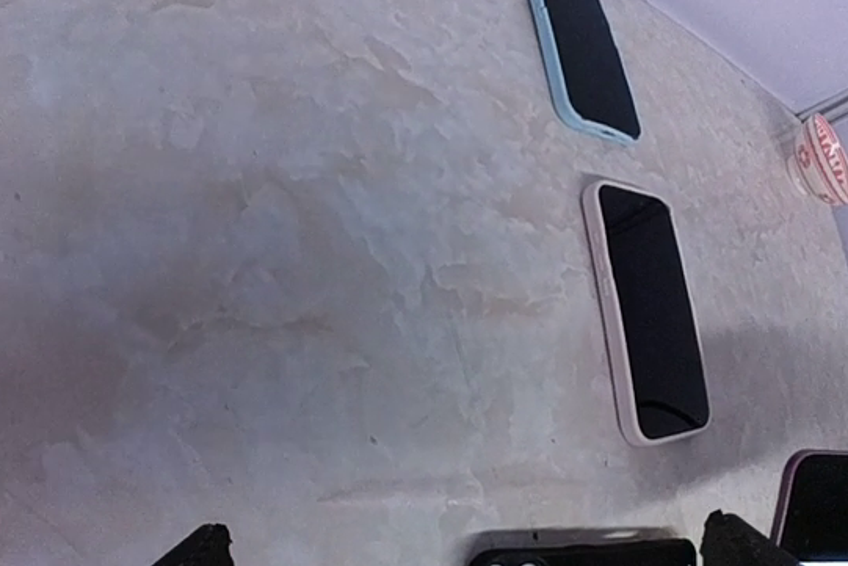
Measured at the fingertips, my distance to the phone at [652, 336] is 0.224 m.
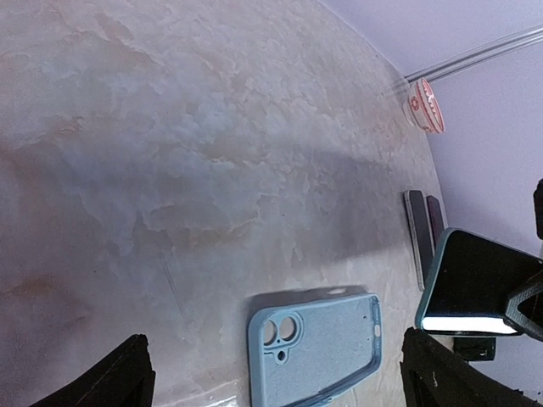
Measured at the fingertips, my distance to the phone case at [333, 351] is 0.140 m.
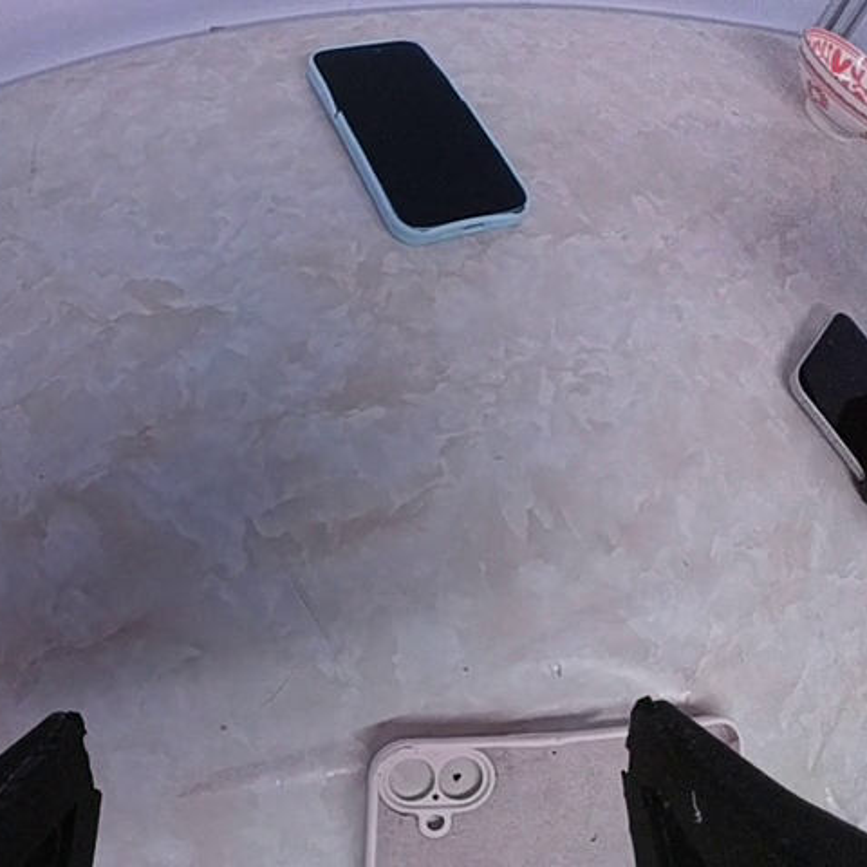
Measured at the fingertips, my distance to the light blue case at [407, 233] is 0.239 m.
